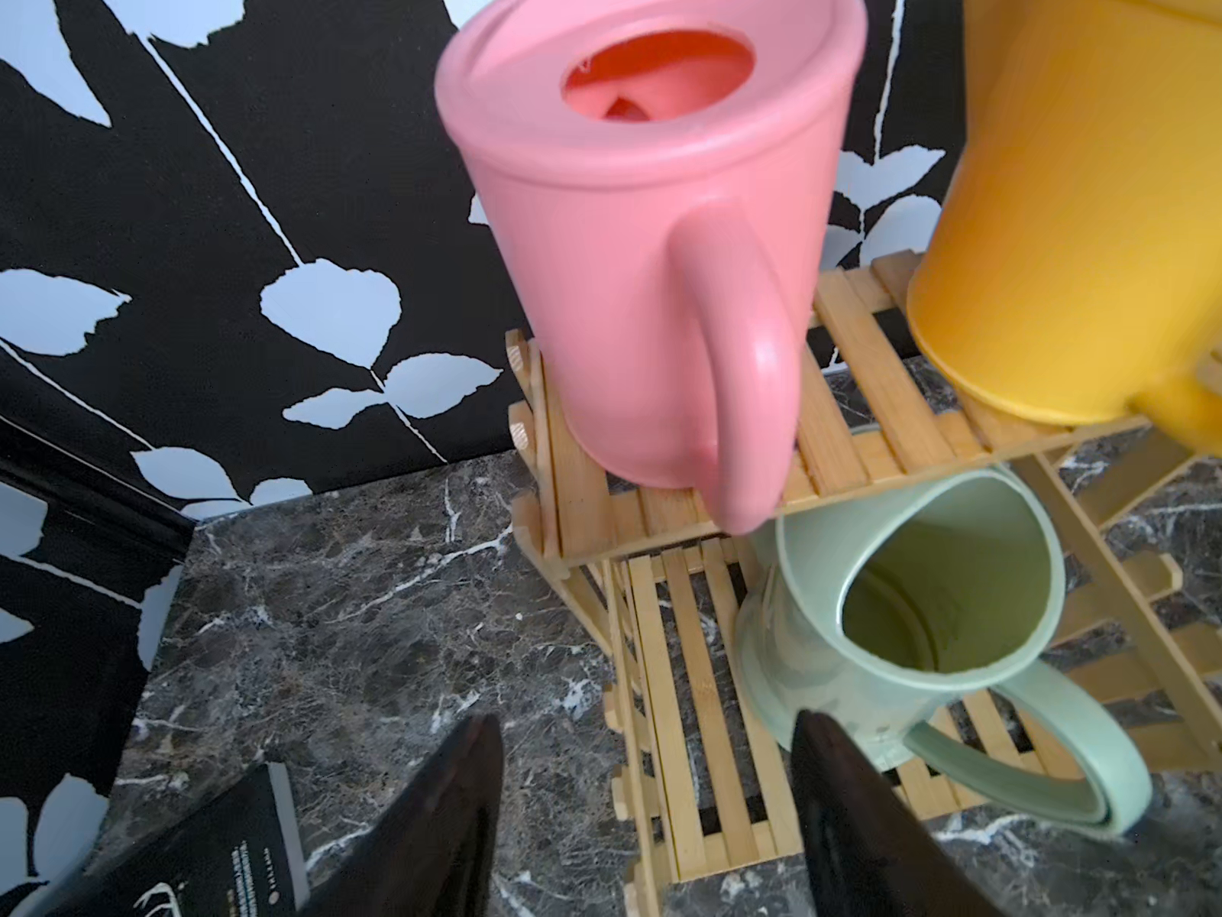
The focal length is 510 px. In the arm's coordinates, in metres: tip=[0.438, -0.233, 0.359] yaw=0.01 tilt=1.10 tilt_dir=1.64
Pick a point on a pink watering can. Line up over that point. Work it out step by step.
Pink watering can: pixel (609, 84)
Where the gripper would land: (697, 811)
Gap right in the image ≈ -0.003 m
Gap up in the image ≈ 0.127 m
Image right, in the arm's axes = (cos(yaw), sin(yaw)) = (cos(0.01), sin(0.01)) = (1.000, 0.010)
Image up, in the arm's axes = (-sin(yaw), cos(yaw)) = (-0.010, 1.000)
Move = gap right × image right + gap up × image up = -0.003 × (1.000, 0.010) + 0.127 × (-0.010, 1.000) = (-0.004, 0.127) m
New position = tip + move = (0.438, -0.233) + (-0.004, 0.127) = (0.434, -0.106) m
Length of the move = √((-0.004)² + 0.127²) = 0.127 m
Lined up already (within 0.02 m)? 0.127 ≥ 0.02, so no
